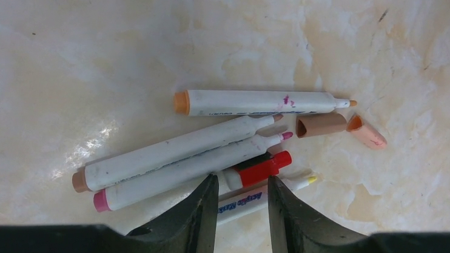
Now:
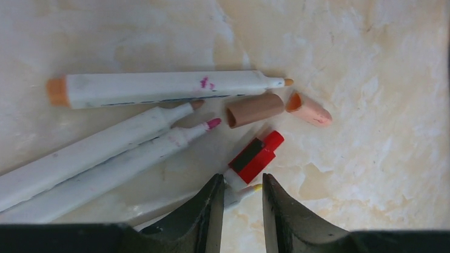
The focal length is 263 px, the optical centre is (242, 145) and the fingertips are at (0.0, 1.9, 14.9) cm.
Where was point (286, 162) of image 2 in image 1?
[340, 179]
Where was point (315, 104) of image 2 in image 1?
[372, 128]
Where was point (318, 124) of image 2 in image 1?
[374, 146]
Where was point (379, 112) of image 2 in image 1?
[431, 146]
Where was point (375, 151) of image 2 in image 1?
[424, 184]
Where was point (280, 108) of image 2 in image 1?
[343, 126]
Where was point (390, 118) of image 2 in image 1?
[441, 153]
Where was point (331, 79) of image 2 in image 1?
[388, 107]
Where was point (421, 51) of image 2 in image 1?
out of view
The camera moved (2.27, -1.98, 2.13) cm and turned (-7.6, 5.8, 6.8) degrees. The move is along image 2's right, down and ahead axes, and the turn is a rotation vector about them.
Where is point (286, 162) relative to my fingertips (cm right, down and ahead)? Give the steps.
Same point in image 1: (340, 179)
Lens distortion: small
With the camera's turn undone = (340, 179) rotated by (7.6, -5.8, -6.8) degrees = (311, 134)
Shift in y = 134 - 162 = -28 px
Pixels from centre = 134 - 145 = -11 px
Depth = (focal length * move down - pixels from centre * move ahead) / shift = (263 * (-1.98) - (-11) * 2.13) / (-28) = (-520.74 - (-23.43)) / (-28) = -497.31 / (-28) = 17.8 cm
Right of the camera = (x - centre x) * depth / focal length = (286 - 242) * 17.8 / 263 = 3.0 cm
Down from the camera = (y - centre y) * depth / focal length = (162 - 145) * 17.8 / 263 = 1.2 cm
Offset = (right, down, depth) - fingertips = (3.0, 1.2, 17.8) - (0.0, 1.9, 14.9) = (3.0, -0.7, 2.9) cm
Would closing now pinch that exact spot? no
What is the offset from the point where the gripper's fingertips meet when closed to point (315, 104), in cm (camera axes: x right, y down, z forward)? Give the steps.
Same point in image 1: (372, 128)
Lens distortion: small
With the camera's turn undone = (372, 128) rotated by (7.6, -5.8, -6.8) degrees = (338, 80)
Shift in y = 80 - 104 = -24 px
Pixels from centre = 80 - 145 = -65 px
Depth = (focal length * move down - pixels from centre * move ahead) / shift = (263 * (-1.98) - (-65) * 2.13) / (-24) = (-520.74 - (-138.45)) / (-24) = -382.29 / (-24) = 15.9 cm
Right of the camera = (x - centre x) * depth / focal length = (315 - 242) * 15.9 / 263 = 4.4 cm
Down from the camera = (y - centre y) * depth / focal length = (104 - 145) * 15.9 / 263 = -2.5 cm
Offset = (right, down, depth) - fingertips = (4.4, -2.5, 15.9) - (0.0, 1.9, 14.9) = (4.4, -4.4, 1.0) cm
Would closing now pinch that exact spot? no
